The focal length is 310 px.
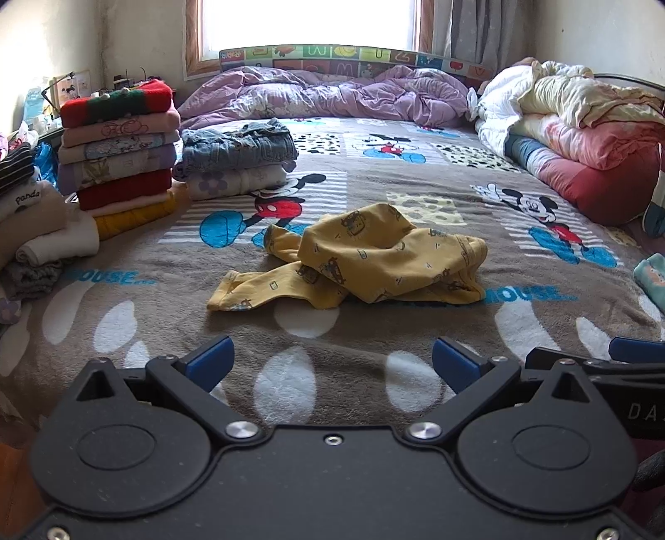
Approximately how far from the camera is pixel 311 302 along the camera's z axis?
1.104 feet

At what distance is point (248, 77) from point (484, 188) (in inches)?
56.30

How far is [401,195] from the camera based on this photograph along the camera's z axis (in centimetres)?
61.5

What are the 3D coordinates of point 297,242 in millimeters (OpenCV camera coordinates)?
(-48, -33, 406)

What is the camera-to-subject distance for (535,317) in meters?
0.336

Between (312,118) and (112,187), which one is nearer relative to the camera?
(112,187)

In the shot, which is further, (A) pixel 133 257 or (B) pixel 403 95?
(B) pixel 403 95

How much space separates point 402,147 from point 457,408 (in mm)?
1004

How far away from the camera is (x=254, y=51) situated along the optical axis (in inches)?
58.58

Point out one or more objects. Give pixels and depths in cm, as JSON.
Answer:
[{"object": "purple duvet", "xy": [333, 95], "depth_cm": 140.5}, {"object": "bed", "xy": [124, 265], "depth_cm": 39.0}, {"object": "crumpled yellow garment", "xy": [370, 258], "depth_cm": 33.9}]

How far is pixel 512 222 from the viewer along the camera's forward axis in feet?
1.815

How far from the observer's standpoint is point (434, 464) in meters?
0.050

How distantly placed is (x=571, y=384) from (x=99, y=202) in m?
0.605

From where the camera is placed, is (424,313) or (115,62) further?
(115,62)

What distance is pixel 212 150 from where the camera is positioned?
0.521m

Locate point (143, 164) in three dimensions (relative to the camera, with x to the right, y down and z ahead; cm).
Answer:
(-32.0, -17.2, 42.8)

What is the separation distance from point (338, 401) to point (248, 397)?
0.081m

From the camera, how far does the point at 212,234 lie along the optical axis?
18.13 inches
